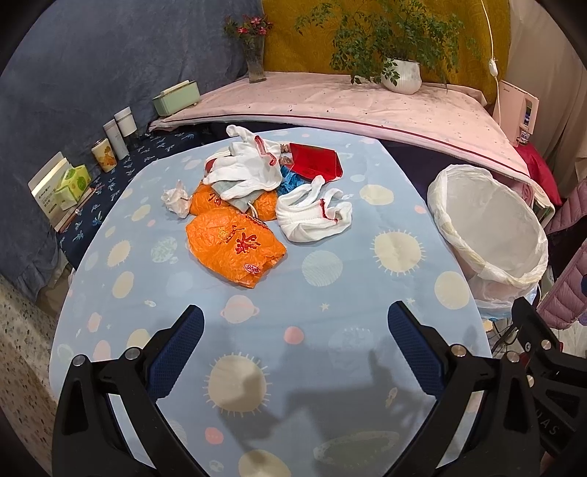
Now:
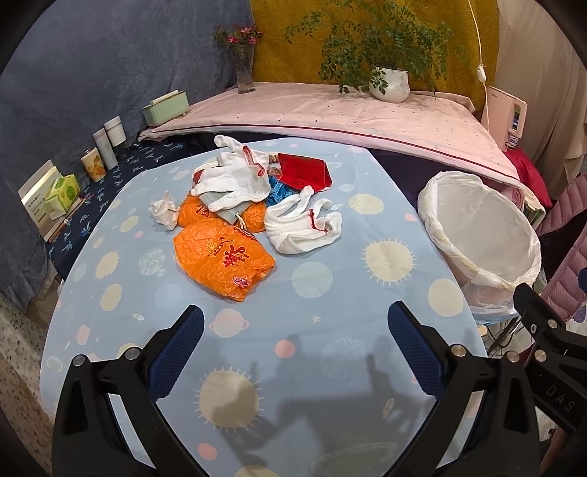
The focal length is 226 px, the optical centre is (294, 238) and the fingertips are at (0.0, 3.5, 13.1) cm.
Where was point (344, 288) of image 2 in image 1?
[353, 278]
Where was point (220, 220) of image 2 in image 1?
[232, 208]
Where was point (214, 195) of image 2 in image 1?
[226, 184]
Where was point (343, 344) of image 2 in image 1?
[350, 333]
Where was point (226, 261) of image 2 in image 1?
[238, 248]
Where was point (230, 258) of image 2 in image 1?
[241, 246]
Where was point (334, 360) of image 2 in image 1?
[342, 349]
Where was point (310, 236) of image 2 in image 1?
[321, 225]
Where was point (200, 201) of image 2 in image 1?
[212, 190]
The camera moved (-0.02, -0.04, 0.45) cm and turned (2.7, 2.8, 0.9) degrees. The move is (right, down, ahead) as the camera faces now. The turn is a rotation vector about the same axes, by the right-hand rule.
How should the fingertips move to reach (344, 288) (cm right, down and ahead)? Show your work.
Match in image 1: (353, 278)
Lens distortion: small
With the camera's turn undone = (353, 278) rotated by (-2.7, -2.8, -0.9) degrees = (343, 288)
Parallax in x = 343 − 344 = -1 px, too small to triangulate
Depth by eye ≈ 23.7 cm
Right of the camera ≈ 5.4 cm
Down from the camera ≈ 5.4 cm
From the fingertips = (right, down, depth) − fingertips = (5.4, 5.4, 23.7) − (0.0, 3.5, 13.1) = (5.4, 1.9, 10.6) cm
Between the fingers? no
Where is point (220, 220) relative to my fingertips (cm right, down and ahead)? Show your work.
Match in image 1: (232, 208)
Lens distortion: small
With the camera's turn undone = (232, 208) rotated by (-2.7, -2.8, -0.9) degrees = (220, 219)
Parallax in y = 219 − 220 = -1 px, too small to triangulate
Depth by eye ≈ 29.7 cm
Right of the camera ≈ -10.1 cm
Down from the camera ≈ -2.5 cm
From the fingertips = (right, down, depth) − fingertips = (-10.1, -2.5, 29.7) − (0.0, 3.5, 13.1) = (-10.1, -6.0, 16.6) cm
Between the fingers? no
